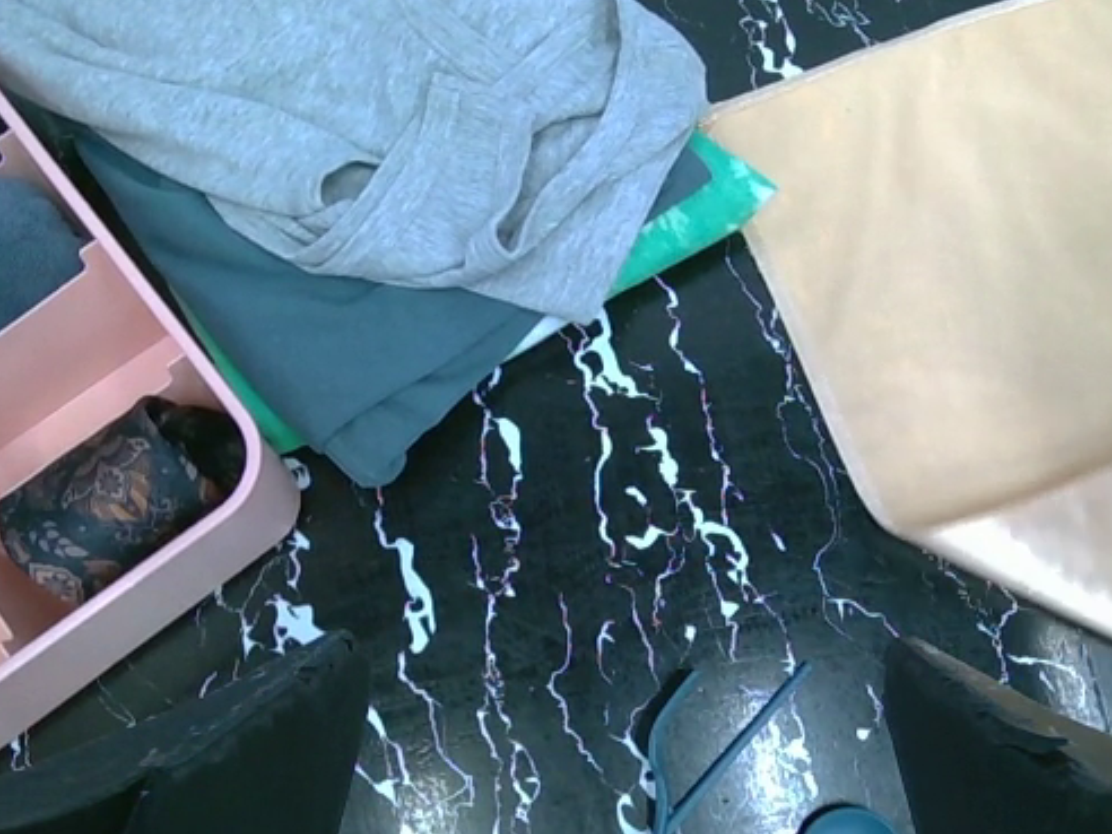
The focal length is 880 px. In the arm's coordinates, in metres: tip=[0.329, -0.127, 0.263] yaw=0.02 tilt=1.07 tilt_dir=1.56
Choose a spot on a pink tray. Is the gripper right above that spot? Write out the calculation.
Pink tray: pixel (80, 389)
Spot straight below the gripper: (603, 700)
Offset right in the image ≈ -0.240 m
Offset up in the image ≈ 0.135 m
Image right, in the arm's axes = (cos(yaw), sin(yaw)) = (cos(0.02), sin(0.02)) = (1.000, 0.020)
Image up, in the arm's axes = (-sin(yaw), cos(yaw)) = (-0.020, 1.000)
Move = offset right × image right + offset up × image up = -0.240 × (1.000, 0.020) + 0.135 × (-0.020, 1.000) = (-0.243, 0.130) m
Target = tip + move = (0.329, -0.127) + (-0.243, 0.130) = (0.086, 0.003) m
Length of the move = √((-0.243)² + 0.130²) = 0.276 m
Lined up (within 0.02 m)? 0.276 ≥ 0.02, so no
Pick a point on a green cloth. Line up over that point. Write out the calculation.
Green cloth: pixel (737, 186)
Spot straight below the gripper: (603, 700)
Offset right in the image ≈ 0.058 m
Offset up in the image ≈ 0.235 m
Image right, in the arm's axes = (cos(yaw), sin(yaw)) = (cos(0.02), sin(0.02)) = (1.000, 0.020)
Image up, in the arm's axes = (-sin(yaw), cos(yaw)) = (-0.020, 1.000)
Move = offset right × image right + offset up × image up = 0.058 × (1.000, 0.020) + 0.235 × (-0.020, 1.000) = (0.053, 0.236) m
Target = tip + move = (0.329, -0.127) + (0.053, 0.236) = (0.382, 0.109) m
Length of the move = √(0.053² + 0.236²) = 0.242 m
Lined up before the move (within 0.02 m)? 0.242 ≥ 0.02, so no
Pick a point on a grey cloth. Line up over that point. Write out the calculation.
Grey cloth: pixel (482, 141)
Spot straight below the gripper: (603, 700)
Offset right in the image ≈ -0.057 m
Offset up in the image ≈ 0.234 m
Image right, in the arm's axes = (cos(yaw), sin(yaw)) = (cos(0.02), sin(0.02)) = (1.000, 0.020)
Image up, in the arm's axes = (-sin(yaw), cos(yaw)) = (-0.020, 1.000)
Move = offset right × image right + offset up × image up = -0.057 × (1.000, 0.020) + 0.234 × (-0.020, 1.000) = (-0.062, 0.233) m
Target = tip + move = (0.329, -0.127) + (-0.062, 0.233) = (0.267, 0.106) m
Length of the move = √((-0.062)² + 0.233²) = 0.241 m
Lined up before the move (within 0.02 m)? 0.241 ≥ 0.02, so no
